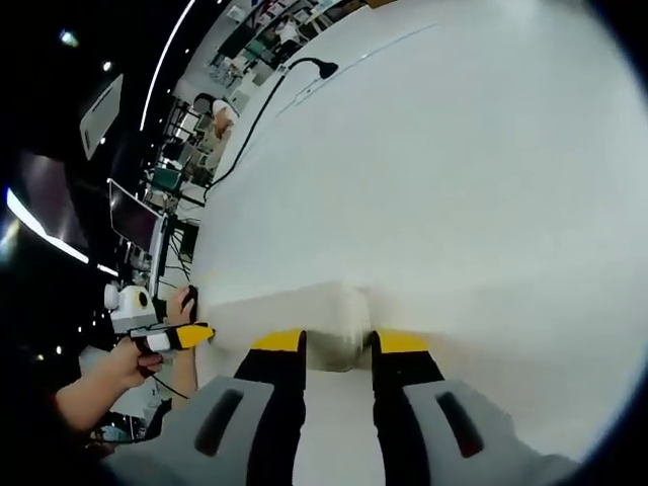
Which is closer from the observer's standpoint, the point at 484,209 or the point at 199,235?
the point at 484,209

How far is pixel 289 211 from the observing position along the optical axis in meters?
0.234

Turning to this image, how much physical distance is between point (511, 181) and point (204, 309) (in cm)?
49.0

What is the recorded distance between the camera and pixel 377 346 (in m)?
0.089

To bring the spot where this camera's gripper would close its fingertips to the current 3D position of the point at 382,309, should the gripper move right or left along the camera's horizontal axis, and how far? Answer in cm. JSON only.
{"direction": "right", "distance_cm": 1.9}

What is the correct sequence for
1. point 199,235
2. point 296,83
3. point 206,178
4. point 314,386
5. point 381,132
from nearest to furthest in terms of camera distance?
point 314,386, point 381,132, point 296,83, point 199,235, point 206,178

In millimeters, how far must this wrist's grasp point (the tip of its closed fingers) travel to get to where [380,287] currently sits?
30

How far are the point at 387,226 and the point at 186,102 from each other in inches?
277.58

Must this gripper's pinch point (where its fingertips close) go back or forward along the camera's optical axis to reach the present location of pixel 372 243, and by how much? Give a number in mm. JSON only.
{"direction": "forward", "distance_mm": 23}

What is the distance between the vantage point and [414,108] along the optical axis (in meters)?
0.158

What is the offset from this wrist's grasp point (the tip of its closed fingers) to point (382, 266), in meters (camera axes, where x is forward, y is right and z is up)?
(0.012, 0.020, 0.035)

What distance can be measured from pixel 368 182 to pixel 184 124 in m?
6.230

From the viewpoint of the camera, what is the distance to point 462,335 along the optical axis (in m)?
0.093

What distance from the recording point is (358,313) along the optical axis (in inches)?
4.43

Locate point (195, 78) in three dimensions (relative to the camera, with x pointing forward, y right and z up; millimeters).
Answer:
(3777, -3906, 4430)

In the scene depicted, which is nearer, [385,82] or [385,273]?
[385,273]

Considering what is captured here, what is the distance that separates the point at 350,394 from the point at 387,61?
0.362 m

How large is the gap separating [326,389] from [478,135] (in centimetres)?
22.0

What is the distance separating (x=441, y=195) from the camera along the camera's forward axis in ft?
0.410

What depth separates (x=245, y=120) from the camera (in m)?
0.622

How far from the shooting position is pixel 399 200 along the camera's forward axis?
0.146 m

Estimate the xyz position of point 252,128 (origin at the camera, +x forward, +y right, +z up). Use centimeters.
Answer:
(38.8, -17.5, 22.9)

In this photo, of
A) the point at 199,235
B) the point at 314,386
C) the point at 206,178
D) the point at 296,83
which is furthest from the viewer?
the point at 206,178

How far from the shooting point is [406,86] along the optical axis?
6.79 inches

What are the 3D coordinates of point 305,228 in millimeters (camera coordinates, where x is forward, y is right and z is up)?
(204, -29, 8)

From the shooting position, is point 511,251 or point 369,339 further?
point 369,339

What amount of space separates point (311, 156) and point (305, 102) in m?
0.159
